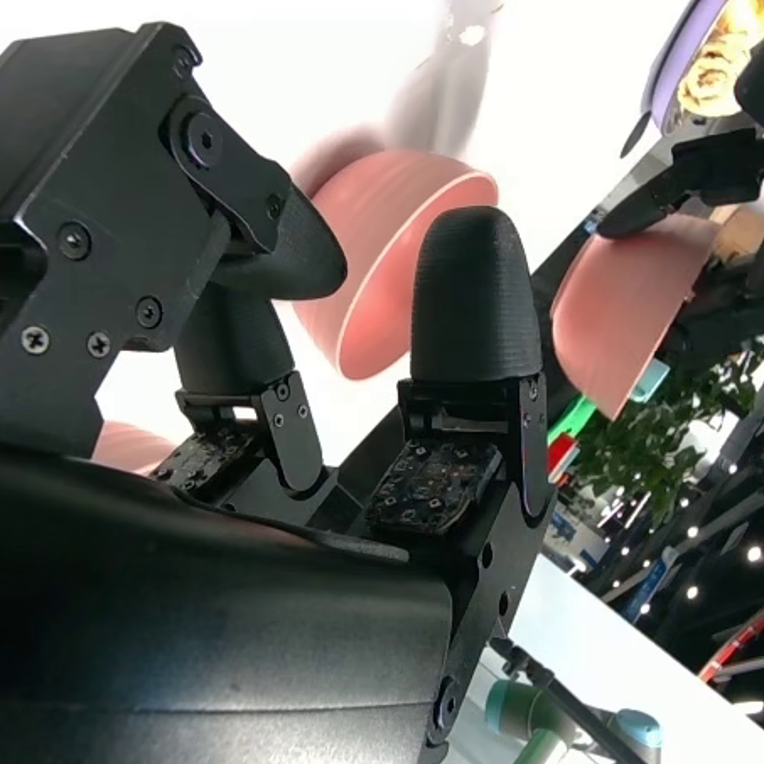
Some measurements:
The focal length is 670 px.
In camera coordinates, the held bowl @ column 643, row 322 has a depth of 34 cm.
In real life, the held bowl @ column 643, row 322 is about 11 cm long.
